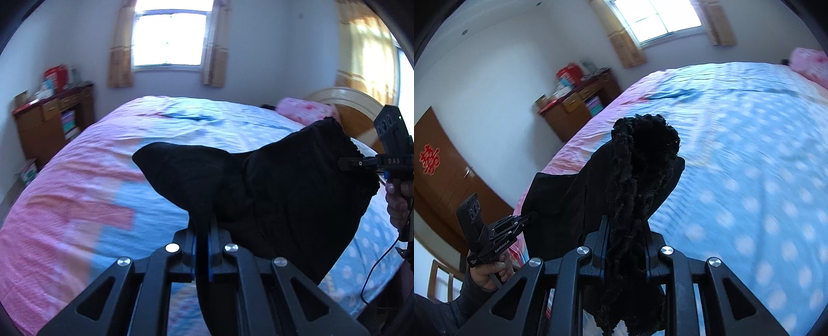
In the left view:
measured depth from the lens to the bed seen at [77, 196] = 9.3 in
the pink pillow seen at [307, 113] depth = 41.9 in
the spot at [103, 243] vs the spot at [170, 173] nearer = the spot at [170, 173]
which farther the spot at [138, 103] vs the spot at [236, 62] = the spot at [236, 62]
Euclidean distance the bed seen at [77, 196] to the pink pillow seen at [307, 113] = 60.1 in
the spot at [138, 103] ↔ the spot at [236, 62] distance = 63.9 in
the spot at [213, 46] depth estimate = 59.6 in
